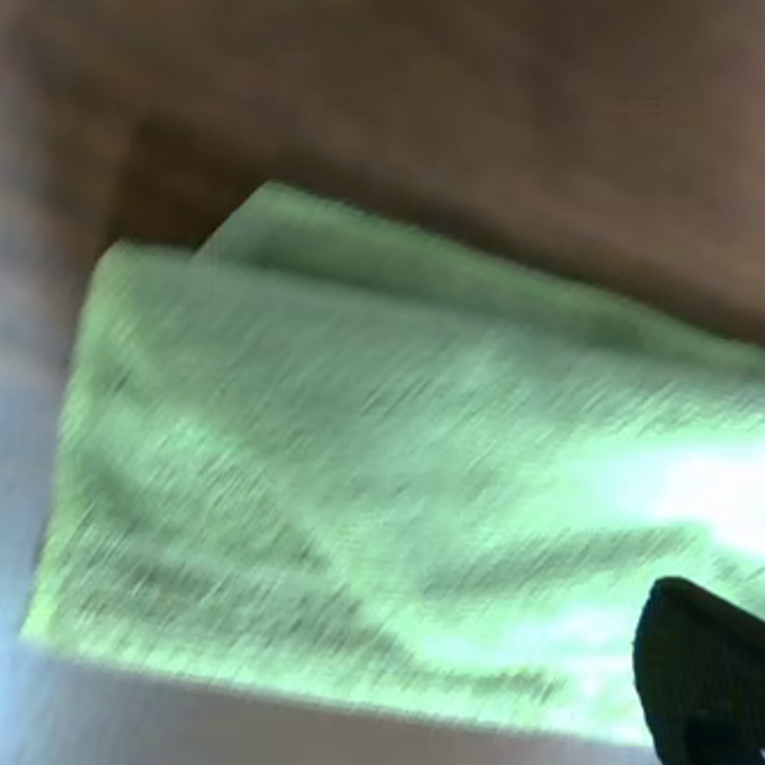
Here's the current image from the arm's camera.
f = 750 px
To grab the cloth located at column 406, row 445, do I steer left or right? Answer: Right
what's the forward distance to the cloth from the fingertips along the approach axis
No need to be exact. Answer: 69 millimetres
